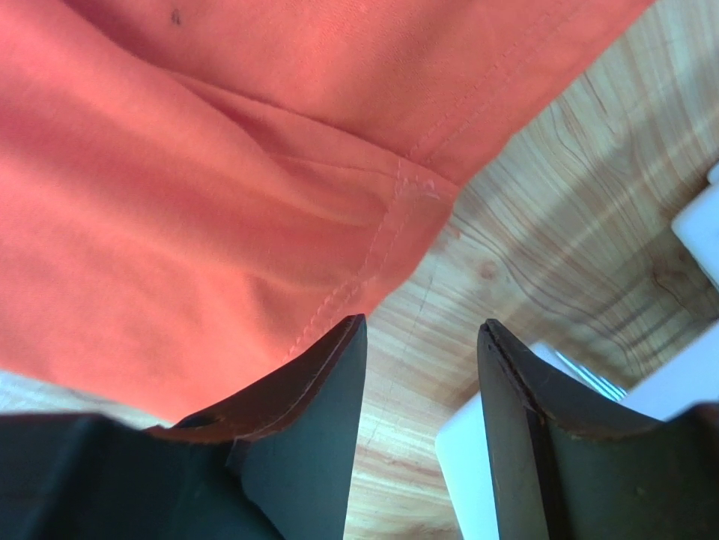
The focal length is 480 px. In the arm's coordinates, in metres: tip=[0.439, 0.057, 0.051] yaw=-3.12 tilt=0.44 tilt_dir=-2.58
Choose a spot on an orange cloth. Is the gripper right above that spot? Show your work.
Orange cloth: at (216, 152)
Where the gripper would land: (394, 277)
Error right in the image ~ -0.044 m
Error up in the image ~ 0.055 m
Image right, in the arm's axes = (cos(yaw), sin(yaw)) = (cos(-3.12), sin(-3.12)) = (-1.000, -0.022)
Image up, in the arm's axes = (-sin(yaw), cos(yaw)) = (0.022, -1.000)
Move = error right * image right + error up * image up = -0.044 * (-1.000, -0.022) + 0.055 * (0.022, -1.000) = (0.045, -0.054) m
Goal = tip + move = (0.439, 0.057) + (0.045, -0.054) = (0.484, 0.003) m
Length of the move = sqrt(0.045**2 + (-0.054)**2) = 0.070 m
Lined up (within 0.02 m)? 0.070 >= 0.02, so no
